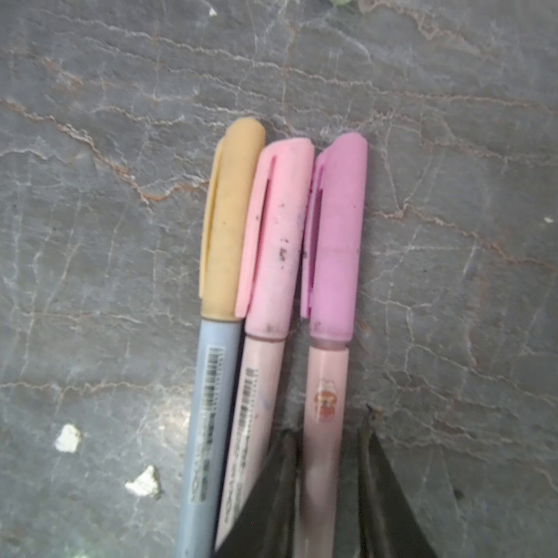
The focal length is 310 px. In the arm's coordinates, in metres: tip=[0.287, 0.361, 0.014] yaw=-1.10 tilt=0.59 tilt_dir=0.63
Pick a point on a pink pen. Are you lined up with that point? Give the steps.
Pink pen: at (333, 235)
Spot straight below the gripper: (322, 450)
Error right in the picture ≈ 0.004 m
Error up in the picture ≈ 0.060 m
Picture right, in the arm's axes = (cos(yaw), sin(yaw)) = (cos(-1.10), sin(-1.10)) = (0.454, -0.891)
Picture up, in the arm's axes = (-sin(yaw), cos(yaw)) = (0.891, 0.454)
Move = error right × picture right + error up × picture up = 0.004 × (0.454, -0.891) + 0.060 × (0.891, 0.454) = (0.055, 0.024) m
Target = tip + move = (0.287, 0.361) + (0.055, 0.024) = (0.342, 0.385) m
Length of the move = √(0.055² + 0.024²) = 0.060 m
Lined up (within 0.02 m)? 0.060 ≥ 0.02, so no
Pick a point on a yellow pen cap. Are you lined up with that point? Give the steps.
Yellow pen cap: at (240, 146)
Spot straight below the gripper: (322, 450)
Error right in the picture ≈ -0.024 m
Error up in the picture ≈ 0.085 m
Picture right, in the arm's axes = (cos(yaw), sin(yaw)) = (cos(-1.10), sin(-1.10)) = (0.454, -0.891)
Picture up, in the arm's axes = (-sin(yaw), cos(yaw)) = (0.891, 0.454)
Move = error right × picture right + error up × picture up = -0.024 × (0.454, -0.891) + 0.085 × (0.891, 0.454) = (0.065, 0.060) m
Target = tip + move = (0.287, 0.361) + (0.065, 0.060) = (0.352, 0.421) m
Length of the move = √(0.065² + 0.060²) = 0.088 m
Lined up (within 0.02 m)? 0.088 ≥ 0.02, so no
